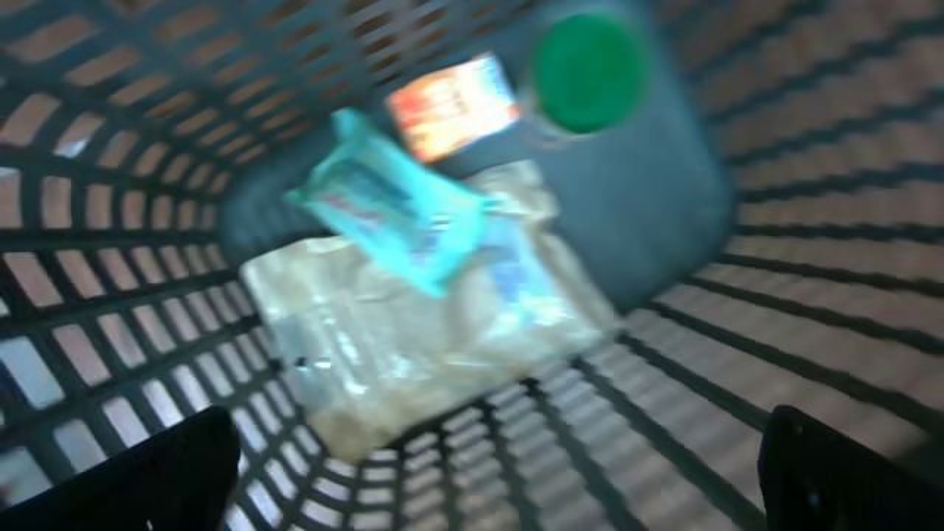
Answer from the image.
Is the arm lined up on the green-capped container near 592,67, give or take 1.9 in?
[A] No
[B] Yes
A
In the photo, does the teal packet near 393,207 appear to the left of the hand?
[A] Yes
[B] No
A
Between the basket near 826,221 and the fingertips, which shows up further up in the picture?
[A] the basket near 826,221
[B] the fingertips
A
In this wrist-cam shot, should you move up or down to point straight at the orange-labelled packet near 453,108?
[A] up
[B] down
A
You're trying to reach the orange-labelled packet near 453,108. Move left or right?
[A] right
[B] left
B
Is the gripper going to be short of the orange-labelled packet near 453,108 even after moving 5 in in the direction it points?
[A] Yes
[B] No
A
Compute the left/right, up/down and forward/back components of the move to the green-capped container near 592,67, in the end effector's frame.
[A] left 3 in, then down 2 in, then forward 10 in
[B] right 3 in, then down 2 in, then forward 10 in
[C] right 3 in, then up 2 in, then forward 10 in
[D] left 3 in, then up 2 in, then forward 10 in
C
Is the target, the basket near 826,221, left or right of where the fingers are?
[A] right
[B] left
A
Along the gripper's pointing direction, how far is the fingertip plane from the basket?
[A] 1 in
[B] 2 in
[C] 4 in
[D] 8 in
D
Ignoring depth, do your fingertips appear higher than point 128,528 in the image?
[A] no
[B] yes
B
